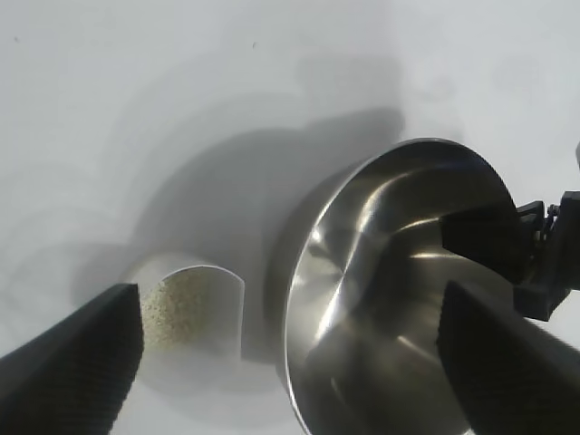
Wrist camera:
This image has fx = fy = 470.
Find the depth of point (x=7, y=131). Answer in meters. 0.271 m
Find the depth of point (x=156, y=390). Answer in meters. 0.322 m
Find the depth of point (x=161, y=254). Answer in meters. 0.315 m
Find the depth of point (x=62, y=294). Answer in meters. 0.295 m
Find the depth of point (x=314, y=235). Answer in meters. 0.354 m
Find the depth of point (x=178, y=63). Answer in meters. 0.312 m
